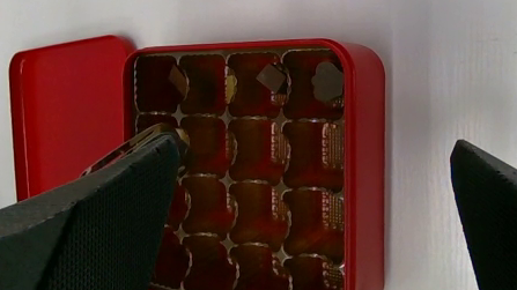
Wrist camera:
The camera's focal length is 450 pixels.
Which way should I push the red lid to get it farther from the brown insert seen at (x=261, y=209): right or left, from the camera's view?
a: left b: right
a: left
After rotating the image a quarter turn to the left, would the red lid sit below or above the brown insert?
a: below b: above
a: below
Suppose the gripper picks items starting from the bottom of the frame and working up. Which of the brown insert or the red lid does it pick second?
a: the brown insert b: the red lid
b: the red lid
Sorting the red lid and the brown insert by pixel row counted from the top, smallest first, which ends up first in the list: the red lid or the brown insert?
a: the brown insert b: the red lid
b: the red lid
